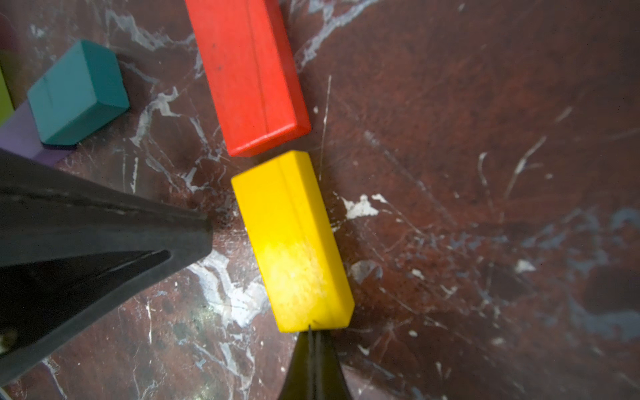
> I'm trying to aim at the red block at (x=241, y=34) — tell me the sideways and up/down shift.
a. left by 2.5 cm, up by 10.1 cm
b. right by 2.5 cm, down by 10.1 cm
c. right by 2.5 cm, up by 10.1 cm
d. left by 2.5 cm, down by 10.1 cm
a
> I'm trying to aim at the yellow block at (x=276, y=189) — tell me the sideways and up/down shift.
a. left by 1.3 cm, down by 5.6 cm
b. left by 1.3 cm, up by 5.6 cm
b
> I'm trying to aim at the teal block at (x=78, y=97) — tell me the sideways and up/down shift.
a. right by 11.6 cm, up by 8.1 cm
b. left by 11.6 cm, down by 8.1 cm
c. right by 11.6 cm, down by 8.1 cm
d. left by 11.6 cm, up by 8.1 cm
d
> I'm trying to aim at the purple block at (x=50, y=156) — tell me the sideways and up/down shift.
a. right by 16.4 cm, up by 4.9 cm
b. left by 16.4 cm, up by 4.9 cm
c. right by 16.4 cm, down by 4.9 cm
d. left by 16.4 cm, down by 4.9 cm
b
